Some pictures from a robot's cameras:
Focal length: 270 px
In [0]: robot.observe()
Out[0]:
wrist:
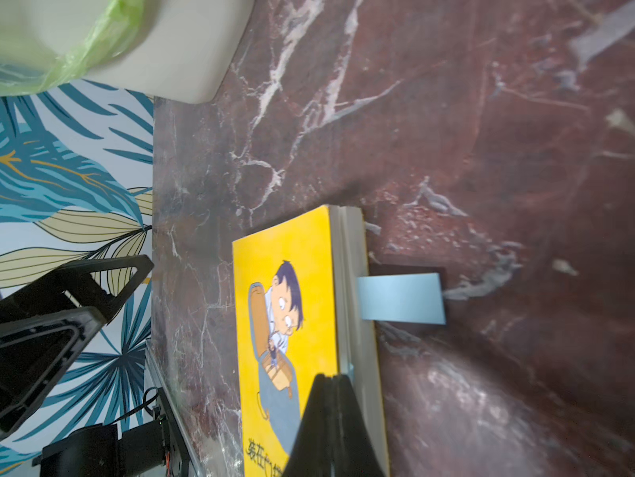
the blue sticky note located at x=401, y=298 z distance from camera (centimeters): 11.8
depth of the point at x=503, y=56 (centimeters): 9.0
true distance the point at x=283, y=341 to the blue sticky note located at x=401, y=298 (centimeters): 8.5
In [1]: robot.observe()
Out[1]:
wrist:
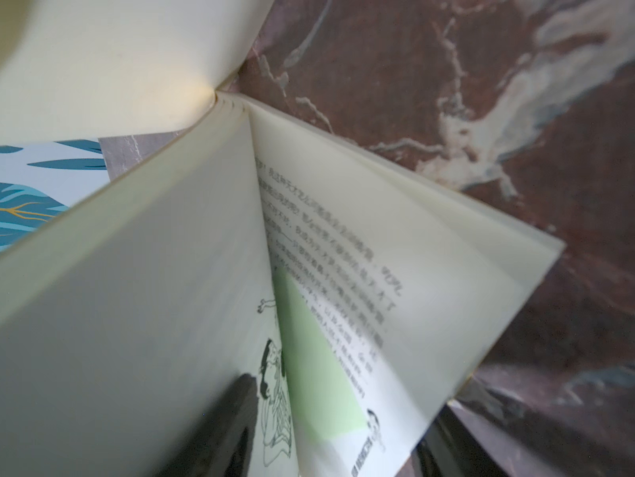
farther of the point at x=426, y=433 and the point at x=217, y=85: point at x=217, y=85
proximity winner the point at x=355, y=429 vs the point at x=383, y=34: point at x=383, y=34
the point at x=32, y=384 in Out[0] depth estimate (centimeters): 18.5
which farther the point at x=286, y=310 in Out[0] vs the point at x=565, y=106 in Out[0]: point at x=286, y=310 in Out[0]
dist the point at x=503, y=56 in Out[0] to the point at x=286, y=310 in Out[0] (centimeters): 15.1
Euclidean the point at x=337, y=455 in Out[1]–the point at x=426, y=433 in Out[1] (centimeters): 8.7
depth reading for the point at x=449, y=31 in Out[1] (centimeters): 6.6
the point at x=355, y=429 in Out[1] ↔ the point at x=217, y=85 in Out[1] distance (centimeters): 16.3
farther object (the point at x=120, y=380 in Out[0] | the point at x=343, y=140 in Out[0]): point at x=120, y=380 in Out[0]
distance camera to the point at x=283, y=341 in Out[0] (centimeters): 16.9
